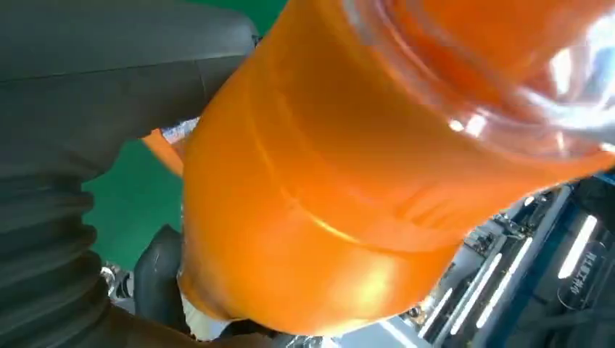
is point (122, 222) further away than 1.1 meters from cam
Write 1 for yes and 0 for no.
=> 0
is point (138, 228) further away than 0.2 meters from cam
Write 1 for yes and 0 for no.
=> 1
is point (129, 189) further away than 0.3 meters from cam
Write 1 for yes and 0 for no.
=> 1
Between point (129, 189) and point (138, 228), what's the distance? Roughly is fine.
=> My estimate is 7 centimeters.
